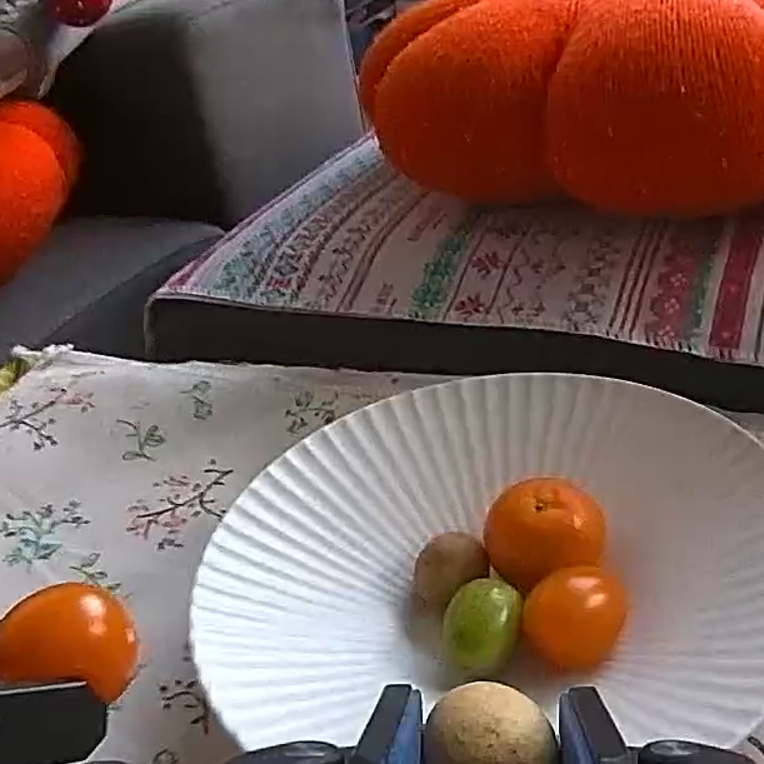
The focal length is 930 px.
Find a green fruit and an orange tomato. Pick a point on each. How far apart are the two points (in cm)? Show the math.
Green fruit: at (479, 624), depth ≈ 30.3 cm
Orange tomato: at (574, 617), depth ≈ 29.9 cm
Offset in the image plane ≈ 3.1 cm
Depth offset = 30.3 − 29.9 = 0.4 cm
Total distance = √(offset in the image plane² + depth offset²) = √(3.1² + 0.4²) = 3.1 cm
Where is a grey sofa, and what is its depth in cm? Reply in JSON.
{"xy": [198, 81], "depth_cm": 59.3}
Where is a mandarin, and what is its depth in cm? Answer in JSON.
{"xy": [543, 532], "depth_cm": 31.9}
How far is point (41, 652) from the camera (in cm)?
18.4
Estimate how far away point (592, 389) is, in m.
0.38
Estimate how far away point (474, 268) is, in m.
0.46
